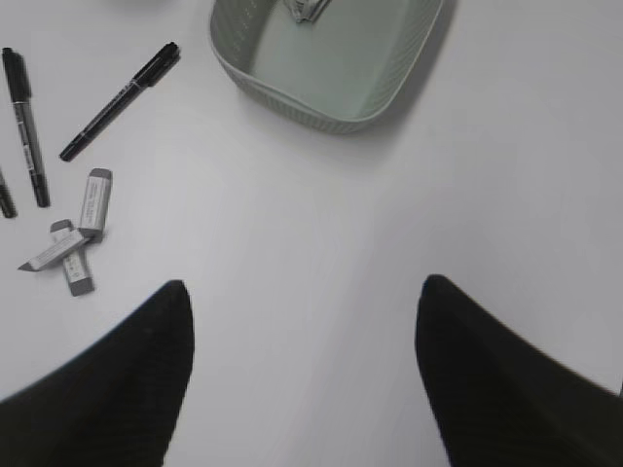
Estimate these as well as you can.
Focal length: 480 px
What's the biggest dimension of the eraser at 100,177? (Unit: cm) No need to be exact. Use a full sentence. The overall length of the eraser at 100,177 works out to 6 cm.
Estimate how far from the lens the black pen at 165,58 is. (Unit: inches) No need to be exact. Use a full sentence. The camera is separated from the black pen at 165,58 by 16 in.
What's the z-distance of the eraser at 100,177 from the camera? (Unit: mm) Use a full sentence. The eraser at 100,177 sits 405 mm from the camera.
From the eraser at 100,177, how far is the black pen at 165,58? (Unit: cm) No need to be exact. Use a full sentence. The straight-line distance between the eraser at 100,177 and the black pen at 165,58 is 12 cm.
